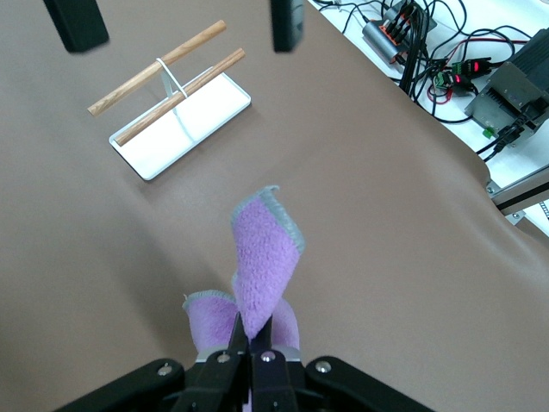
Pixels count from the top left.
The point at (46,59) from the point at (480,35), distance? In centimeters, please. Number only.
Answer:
91.6
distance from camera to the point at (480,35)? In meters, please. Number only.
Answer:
0.747
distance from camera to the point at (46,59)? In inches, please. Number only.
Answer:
25.1
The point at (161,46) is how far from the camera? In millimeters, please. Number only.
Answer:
668
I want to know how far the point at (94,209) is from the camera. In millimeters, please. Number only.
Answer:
542
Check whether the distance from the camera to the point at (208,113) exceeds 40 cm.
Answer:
yes
